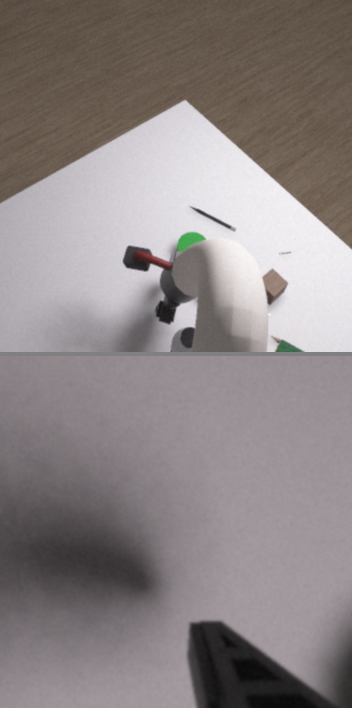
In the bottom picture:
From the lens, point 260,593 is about 14.1 cm away.
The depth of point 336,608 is 14.7 cm.
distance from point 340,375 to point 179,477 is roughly 4.5 cm
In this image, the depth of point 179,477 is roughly 13.2 cm.
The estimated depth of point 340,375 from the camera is 13.8 cm.
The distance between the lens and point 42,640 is 13.0 cm.
